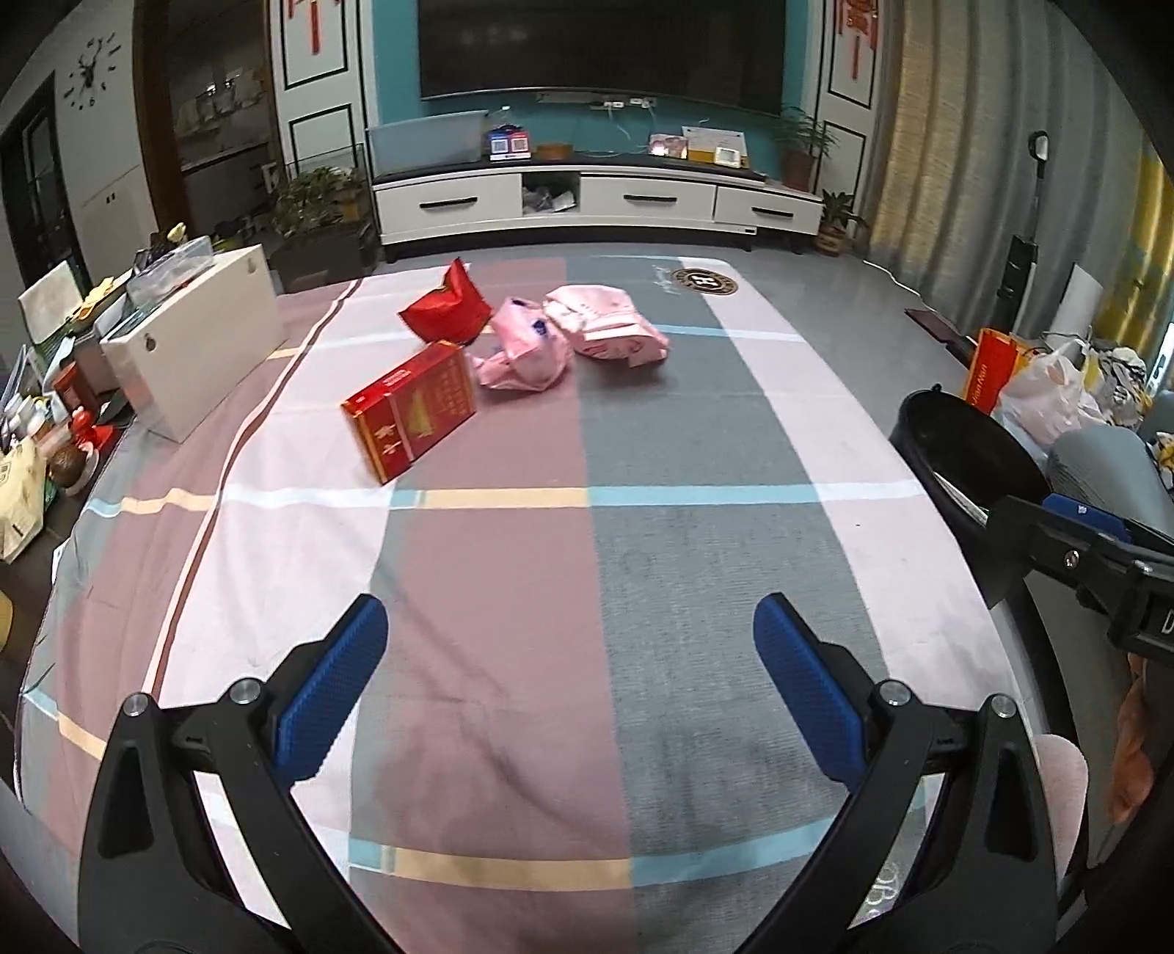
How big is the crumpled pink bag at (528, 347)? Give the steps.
True size: about 6.4 cm
Edge pixels: (509, 390), (544, 311)
Size in the image = sqrt((544 - 509)^2 + (390 - 311)^2) = 86 px
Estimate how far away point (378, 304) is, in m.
0.465
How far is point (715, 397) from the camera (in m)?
0.341
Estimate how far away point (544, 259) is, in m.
0.545
